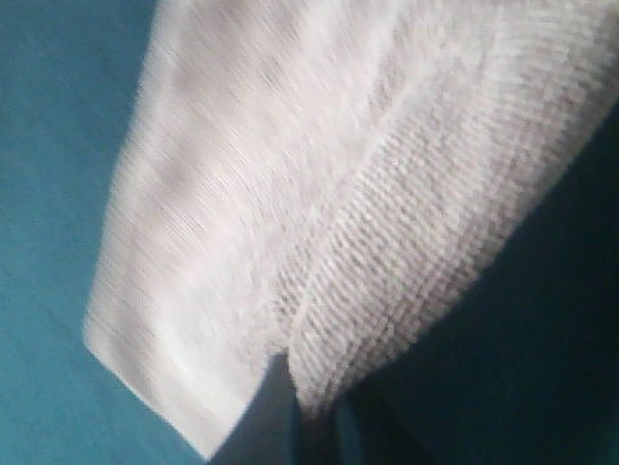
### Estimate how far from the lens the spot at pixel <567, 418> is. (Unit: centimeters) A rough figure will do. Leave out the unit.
19

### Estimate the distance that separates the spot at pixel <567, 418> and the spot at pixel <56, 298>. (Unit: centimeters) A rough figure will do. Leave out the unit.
25

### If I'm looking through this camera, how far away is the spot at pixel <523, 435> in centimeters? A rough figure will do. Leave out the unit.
20

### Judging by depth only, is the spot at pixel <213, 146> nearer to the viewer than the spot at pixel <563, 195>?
No

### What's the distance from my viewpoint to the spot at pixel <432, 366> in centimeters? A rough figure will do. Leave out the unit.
21

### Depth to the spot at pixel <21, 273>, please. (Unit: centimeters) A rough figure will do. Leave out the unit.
35

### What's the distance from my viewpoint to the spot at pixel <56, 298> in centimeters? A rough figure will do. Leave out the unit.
34

